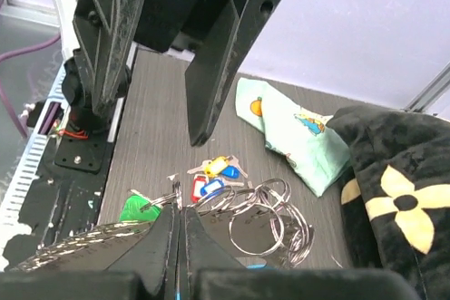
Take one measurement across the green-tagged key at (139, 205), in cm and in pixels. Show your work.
Actual size: about 1.2 cm
Edge pixels: (139, 196), (139, 220)
Apparent size = 220 - 196 = 24 px
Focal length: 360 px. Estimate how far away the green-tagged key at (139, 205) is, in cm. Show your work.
Distance from the camera = focal length * actual size / apparent size = 360 * 1.2 / 24 = 18.0 cm
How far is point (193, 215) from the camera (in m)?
0.130
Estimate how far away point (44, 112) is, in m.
0.601
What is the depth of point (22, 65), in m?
0.651
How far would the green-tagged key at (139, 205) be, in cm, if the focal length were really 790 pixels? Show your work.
Distance from the camera = focal length * actual size / apparent size = 790 * 1.2 / 24 = 39.5 cm
